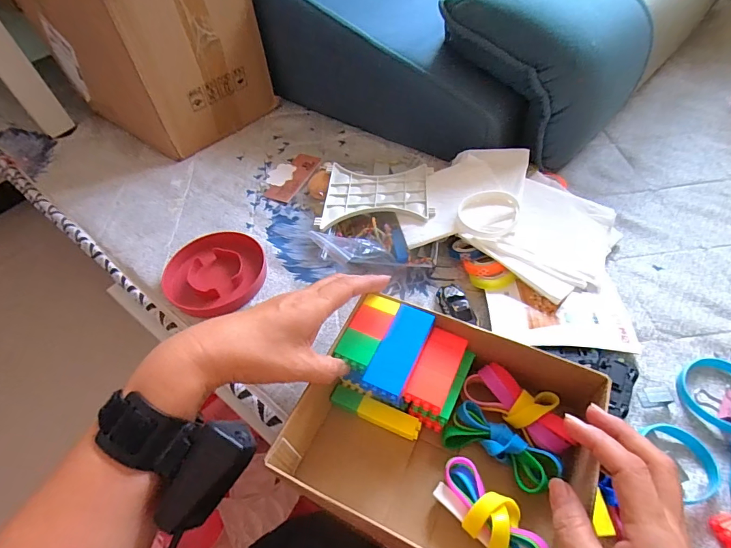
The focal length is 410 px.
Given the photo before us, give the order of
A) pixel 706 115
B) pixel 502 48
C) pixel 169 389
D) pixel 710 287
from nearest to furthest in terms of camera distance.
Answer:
1. pixel 169 389
2. pixel 710 287
3. pixel 502 48
4. pixel 706 115

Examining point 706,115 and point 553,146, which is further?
point 706,115

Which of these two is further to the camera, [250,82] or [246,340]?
[250,82]

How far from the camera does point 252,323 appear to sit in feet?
0.960

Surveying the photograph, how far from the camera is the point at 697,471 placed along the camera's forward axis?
33.7 cm

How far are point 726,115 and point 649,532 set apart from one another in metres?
0.688

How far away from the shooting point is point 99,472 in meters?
0.247

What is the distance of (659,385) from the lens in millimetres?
379

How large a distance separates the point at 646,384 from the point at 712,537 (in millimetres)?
120

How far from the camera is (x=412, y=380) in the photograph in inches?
13.49

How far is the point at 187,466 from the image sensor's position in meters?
0.260

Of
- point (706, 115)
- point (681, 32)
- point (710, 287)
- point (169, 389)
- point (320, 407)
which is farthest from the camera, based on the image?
point (681, 32)

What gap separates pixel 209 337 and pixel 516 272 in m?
0.314

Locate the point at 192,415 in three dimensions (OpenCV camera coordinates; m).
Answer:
(-0.117, 0.096, 0.279)

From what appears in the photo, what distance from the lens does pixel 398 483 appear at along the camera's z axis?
13.23 inches

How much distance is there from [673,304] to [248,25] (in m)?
0.695

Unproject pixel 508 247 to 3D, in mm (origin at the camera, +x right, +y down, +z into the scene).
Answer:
(158, -29, 455)

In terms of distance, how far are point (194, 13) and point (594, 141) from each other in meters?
0.606

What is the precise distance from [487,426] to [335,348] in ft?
0.460

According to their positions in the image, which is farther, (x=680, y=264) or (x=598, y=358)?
(x=680, y=264)

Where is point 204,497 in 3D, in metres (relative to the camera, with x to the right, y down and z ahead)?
(-0.100, 0.139, 0.256)

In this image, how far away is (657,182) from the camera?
1.793 feet

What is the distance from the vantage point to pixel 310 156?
2.100 feet
